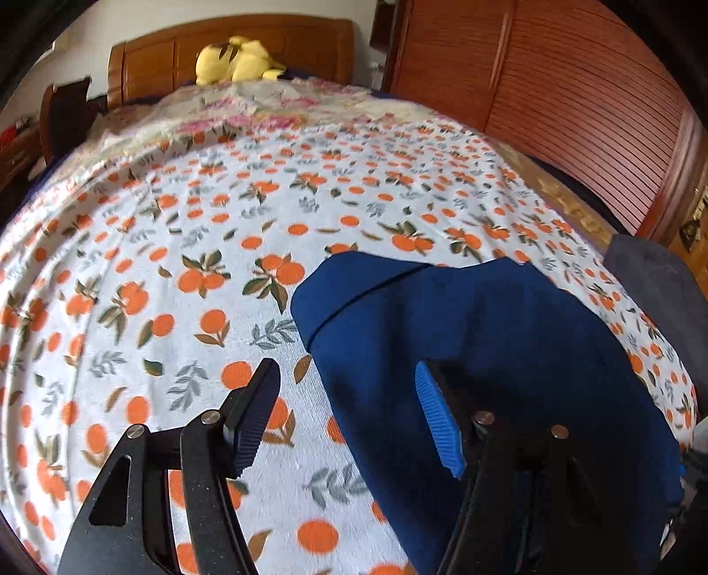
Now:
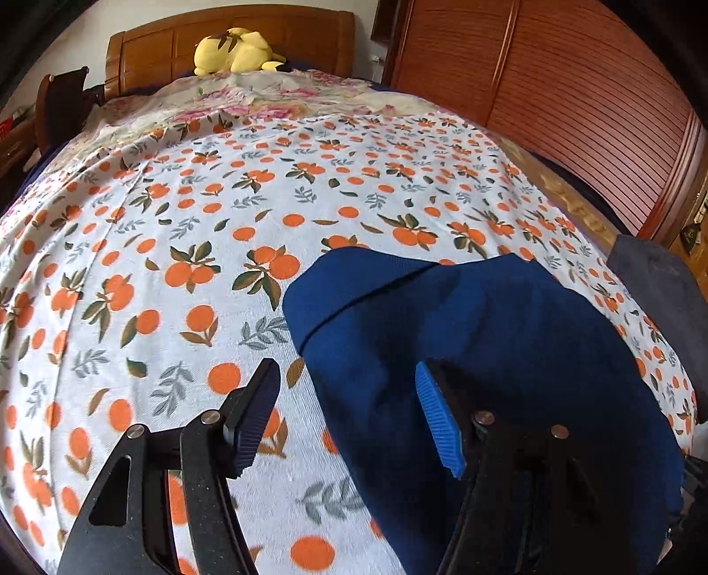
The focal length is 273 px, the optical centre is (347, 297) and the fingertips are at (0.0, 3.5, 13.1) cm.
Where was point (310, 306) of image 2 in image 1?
[313, 307]
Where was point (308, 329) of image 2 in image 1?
[313, 328]
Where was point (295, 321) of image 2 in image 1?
[302, 321]
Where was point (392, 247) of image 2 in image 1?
[391, 252]
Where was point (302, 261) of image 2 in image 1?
[306, 268]
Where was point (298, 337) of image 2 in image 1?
[305, 336]
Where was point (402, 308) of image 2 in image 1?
[400, 309]
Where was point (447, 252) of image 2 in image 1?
[443, 257]
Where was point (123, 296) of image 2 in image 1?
[137, 301]
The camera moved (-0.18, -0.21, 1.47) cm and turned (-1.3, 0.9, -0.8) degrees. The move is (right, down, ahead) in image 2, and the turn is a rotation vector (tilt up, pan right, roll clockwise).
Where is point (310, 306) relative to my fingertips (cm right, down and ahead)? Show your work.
Same point in image 1: (313, 307)
Lens distortion: small
Without the rotation = (313, 307) rotated by (1.3, -0.9, 0.8) degrees = (309, 300)
Disparity in y = 300 - 306 = -6 px, too small to triangulate
Depth by eye ≈ 14.3 cm
Right of the camera = (x - centre x) · depth / focal length = (310 - 347) · 14.3 / 273 = -1.9 cm
Down from the camera = (y - centre y) · depth / focal length = (306 - 297) · 14.3 / 273 = 0.5 cm
Offset = (right, down, depth) - fingertips = (-1.9, 0.5, 14.3) - (0.0, 3.5, 13.1) = (-1.9, -3.0, 1.2) cm
Between the fingers? no
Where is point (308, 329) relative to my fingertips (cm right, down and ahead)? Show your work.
Same point in image 1: (313, 328)
Lens distortion: small
Without the rotation = (313, 328) rotated by (1.3, -0.9, 0.8) degrees = (308, 321)
Disparity in y = 321 - 329 = -8 px, too small to triangulate
Depth by eye ≈ 13.7 cm
Right of the camera = (x - centre x) · depth / focal length = (308 - 347) · 13.7 / 273 = -2.0 cm
Down from the camera = (y - centre y) · depth / focal length = (329 - 297) · 13.7 / 273 = 1.6 cm
Offset = (right, down, depth) - fingertips = (-2.0, 1.6, 13.7) - (0.0, 3.5, 13.1) = (-2.0, -1.9, 0.6) cm
Between the fingers? maybe
